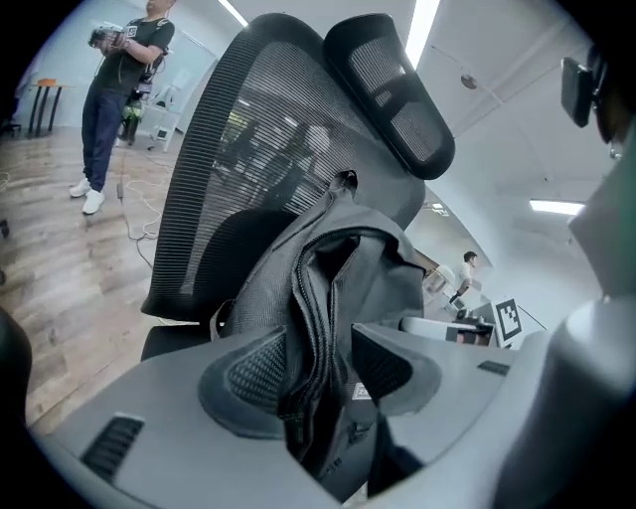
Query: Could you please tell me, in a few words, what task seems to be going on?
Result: Handling a bag
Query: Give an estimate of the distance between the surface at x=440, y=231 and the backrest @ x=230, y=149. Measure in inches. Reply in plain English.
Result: Estimated: 197.4 inches.
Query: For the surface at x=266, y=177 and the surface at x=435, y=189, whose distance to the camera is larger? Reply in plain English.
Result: The surface at x=435, y=189, by depth.
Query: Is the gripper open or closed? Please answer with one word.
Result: Open
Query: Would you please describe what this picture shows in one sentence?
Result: A wide-angle view from a gripper shows a dark zippered bag in front of a black mesh office chair, with people in the background of a bright room with a wood-look floor.
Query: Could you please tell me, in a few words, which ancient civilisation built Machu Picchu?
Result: The Inca civilisation
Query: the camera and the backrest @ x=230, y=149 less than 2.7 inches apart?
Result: no
